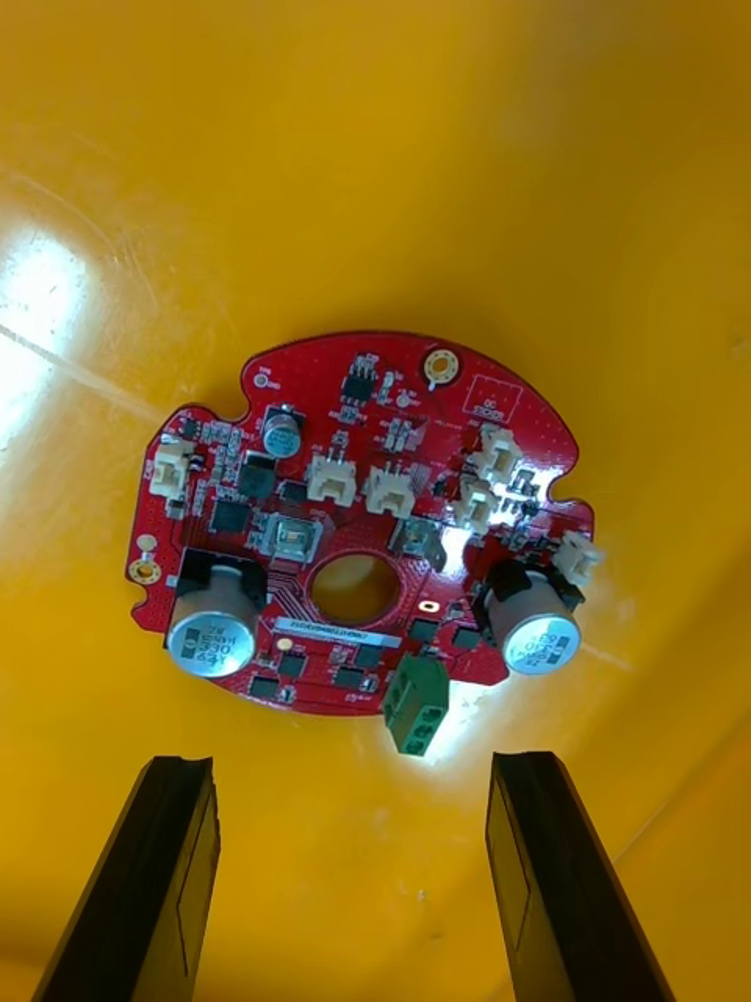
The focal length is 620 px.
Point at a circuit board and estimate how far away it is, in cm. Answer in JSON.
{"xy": [360, 525], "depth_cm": 12.1}
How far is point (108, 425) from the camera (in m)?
0.119
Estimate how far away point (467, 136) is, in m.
0.110
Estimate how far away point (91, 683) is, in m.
0.137
